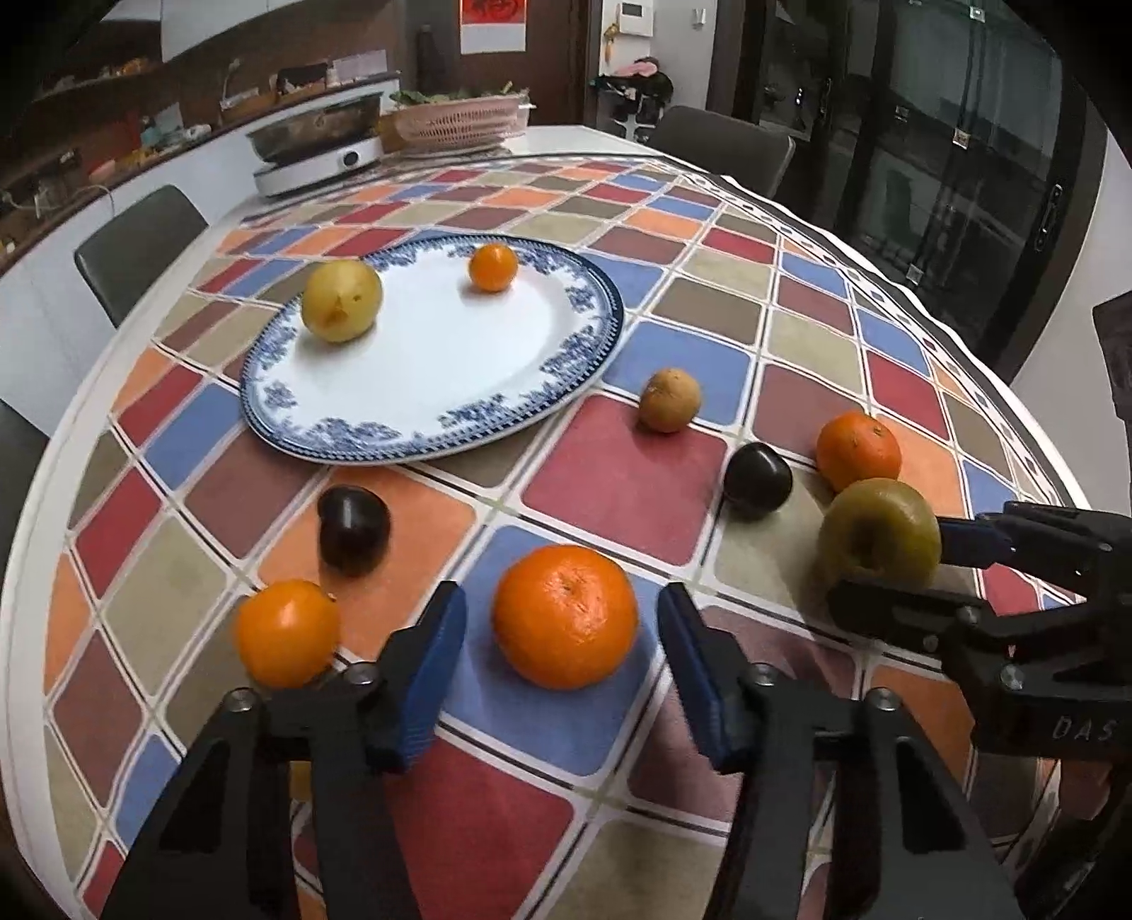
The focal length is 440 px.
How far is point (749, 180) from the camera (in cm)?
54.2
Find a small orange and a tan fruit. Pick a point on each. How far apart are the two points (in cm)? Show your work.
Small orange: pixel (564, 614), depth ≈ 10.1 cm
Tan fruit: pixel (670, 400), depth ≈ 16.8 cm
Offset in the image plane ≈ 7.7 cm
Depth offset = 16.8 − 10.1 = 6.7 cm
Distance = √(offset in the image plane² + depth offset²) = √(7.7² + 6.7²) = 10.2 cm
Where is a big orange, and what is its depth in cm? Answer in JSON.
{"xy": [858, 449], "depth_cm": 14.5}
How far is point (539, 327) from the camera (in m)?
0.22
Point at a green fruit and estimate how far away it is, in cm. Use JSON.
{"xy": [878, 529], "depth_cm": 11.0}
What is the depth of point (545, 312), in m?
0.23
